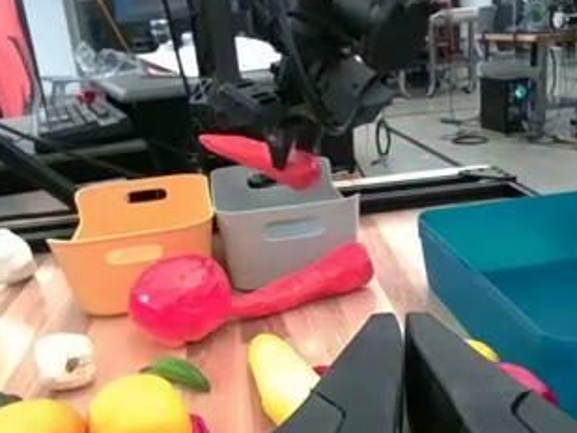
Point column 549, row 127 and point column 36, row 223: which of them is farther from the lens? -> Point column 549, row 127.
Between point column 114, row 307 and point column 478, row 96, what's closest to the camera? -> Point column 114, row 307.
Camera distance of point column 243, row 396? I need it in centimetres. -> 41.5 cm.
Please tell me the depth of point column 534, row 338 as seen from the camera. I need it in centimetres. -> 33.1 cm.
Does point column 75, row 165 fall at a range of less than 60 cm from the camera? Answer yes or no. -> No.
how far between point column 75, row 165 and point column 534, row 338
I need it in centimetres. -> 87.9 cm.
